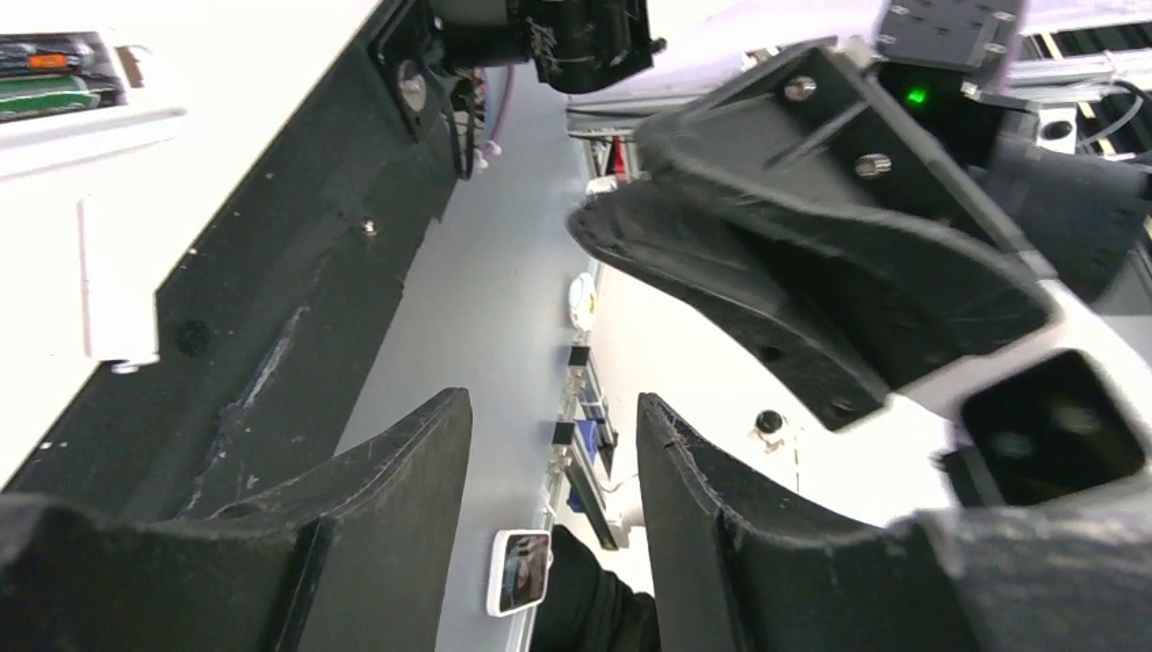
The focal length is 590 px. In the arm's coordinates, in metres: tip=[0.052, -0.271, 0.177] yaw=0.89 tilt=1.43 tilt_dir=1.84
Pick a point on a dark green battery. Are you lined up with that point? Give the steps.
Dark green battery: at (34, 95)
Where the gripper would land if it went straight down: (56, 387)
Gap right in the picture ≈ -0.023 m
Gap up in the picture ≈ 0.084 m
Picture right, in the arm's axes = (cos(yaw), sin(yaw)) = (cos(0.89), sin(0.89)) = (0.629, 0.777)
Picture up, in the arm's axes = (-sin(yaw), cos(yaw)) = (-0.777, 0.629)
Move = gap right * picture right + gap up * picture up = -0.023 * (0.629, 0.777) + 0.084 * (-0.777, 0.629) = (-0.080, 0.035) m
Goal = tip + move = (0.052, -0.271) + (-0.080, 0.035) = (-0.028, -0.236) m
Length of the move = sqrt((-0.080)^2 + 0.035^2) = 0.087 m
Lined up (within 0.02 m)? 0.087 >= 0.02, so no
